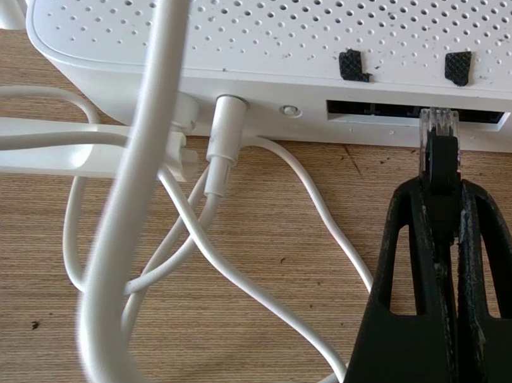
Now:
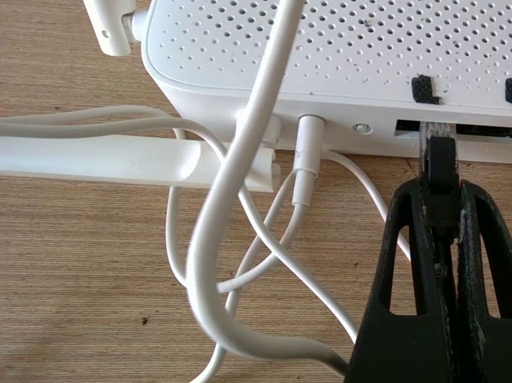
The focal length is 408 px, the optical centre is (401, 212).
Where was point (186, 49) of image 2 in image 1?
[78, 19]
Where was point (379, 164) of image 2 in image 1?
[314, 151]
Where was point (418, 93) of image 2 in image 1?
[346, 69]
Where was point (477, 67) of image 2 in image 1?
[414, 41]
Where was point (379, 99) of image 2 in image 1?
[303, 76]
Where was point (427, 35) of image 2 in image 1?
[359, 5]
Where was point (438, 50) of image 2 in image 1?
[370, 23]
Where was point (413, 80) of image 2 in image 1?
[341, 55]
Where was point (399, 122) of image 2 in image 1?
[330, 103]
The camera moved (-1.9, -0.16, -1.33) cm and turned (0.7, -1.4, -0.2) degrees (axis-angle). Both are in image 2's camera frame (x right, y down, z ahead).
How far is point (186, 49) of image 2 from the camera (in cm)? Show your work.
Same point in image 1: (78, 19)
Lens distortion: small
Without the rotation = (78, 19) rotated by (-0.7, 1.4, 0.2) degrees = (96, 28)
Disparity in x = 96 - 186 = -90 px
Pixels from centre = 96 - 401 = -305 px
Depth = (focal length * move right - pixels from centre * move ahead) / disparity = (408 * (-1.9) - (-305) * (-1.33)) / (-90) = (-775.2 - 405.65) / (-90) = -1180.85 / (-90) = 13.1 cm
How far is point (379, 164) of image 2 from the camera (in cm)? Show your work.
Same point in image 1: (314, 151)
Lens distortion: small
Without the rotation = (314, 151) rotated by (-0.7, 1.4, 0.2) degrees = (325, 156)
Disparity in x = 325 - 379 = -54 px
Pixels from centre = 325 - 401 = -76 px
Depth = (focal length * move right - pixels from centre * move ahead) / disparity = (408 * (-1.9) - (-76) * (-1.33)) / (-54) = (-775.2 - 101.08) / (-54) = -876.28 / (-54) = 16.2 cm
